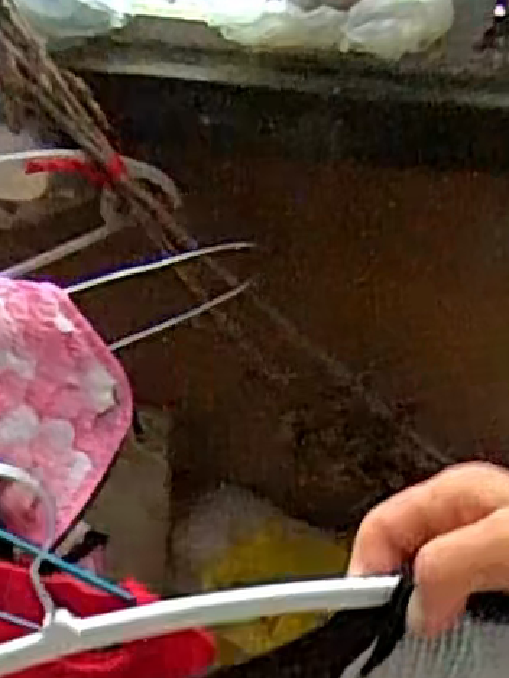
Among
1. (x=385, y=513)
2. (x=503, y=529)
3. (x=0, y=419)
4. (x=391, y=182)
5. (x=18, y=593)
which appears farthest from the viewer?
(x=391, y=182)

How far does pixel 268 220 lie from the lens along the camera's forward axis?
0.811m

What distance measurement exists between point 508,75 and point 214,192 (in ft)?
0.799

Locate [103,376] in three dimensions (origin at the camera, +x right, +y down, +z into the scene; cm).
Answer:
(-10.8, 2.6, 73.5)

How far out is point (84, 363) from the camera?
28.36 inches

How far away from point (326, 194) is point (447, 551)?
47.3cm

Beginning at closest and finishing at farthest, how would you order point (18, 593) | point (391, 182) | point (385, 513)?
1. point (385, 513)
2. point (18, 593)
3. point (391, 182)

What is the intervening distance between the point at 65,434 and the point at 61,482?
0.034m

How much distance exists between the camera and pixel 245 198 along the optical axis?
2.624 ft

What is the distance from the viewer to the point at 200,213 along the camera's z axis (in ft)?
2.660

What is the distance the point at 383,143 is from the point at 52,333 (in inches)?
11.13

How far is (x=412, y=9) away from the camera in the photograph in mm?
668

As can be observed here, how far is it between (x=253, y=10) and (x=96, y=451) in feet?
1.120

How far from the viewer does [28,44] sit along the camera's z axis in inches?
26.93

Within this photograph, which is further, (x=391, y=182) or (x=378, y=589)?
(x=391, y=182)

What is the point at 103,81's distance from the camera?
0.735 meters

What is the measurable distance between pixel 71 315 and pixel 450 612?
39.8cm

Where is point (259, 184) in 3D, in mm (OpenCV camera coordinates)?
(4, -123, 791)

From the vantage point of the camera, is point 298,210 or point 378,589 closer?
point 378,589

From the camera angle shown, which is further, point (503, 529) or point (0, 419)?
point (0, 419)

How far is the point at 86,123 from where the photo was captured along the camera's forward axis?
73.9 cm

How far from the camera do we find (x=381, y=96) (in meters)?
0.730

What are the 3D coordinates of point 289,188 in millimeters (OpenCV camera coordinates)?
(28, -119, 790)
